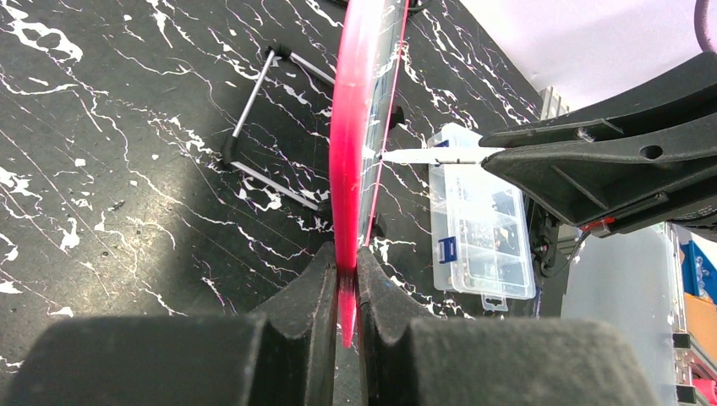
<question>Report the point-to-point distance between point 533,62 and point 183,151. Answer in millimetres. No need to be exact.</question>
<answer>Somewhere around 672 millimetres.</answer>
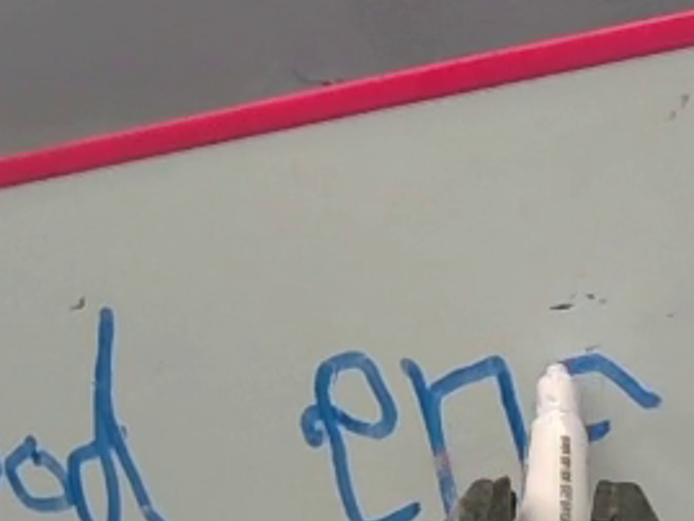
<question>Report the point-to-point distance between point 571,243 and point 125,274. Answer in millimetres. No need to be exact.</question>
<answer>Somewhere around 92 millimetres.</answer>
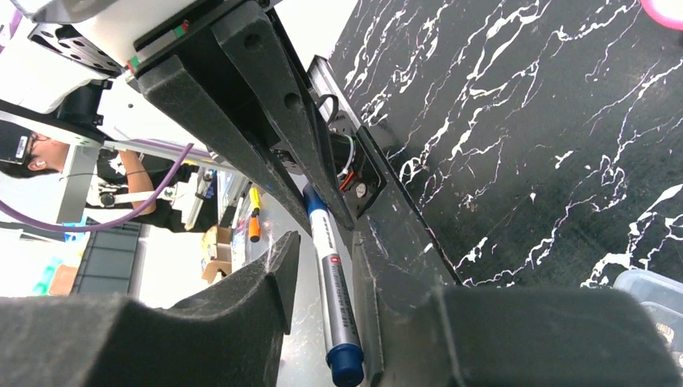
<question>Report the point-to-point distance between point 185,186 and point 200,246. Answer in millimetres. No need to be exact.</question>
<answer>Somewhere around 1533 millimetres.</answer>
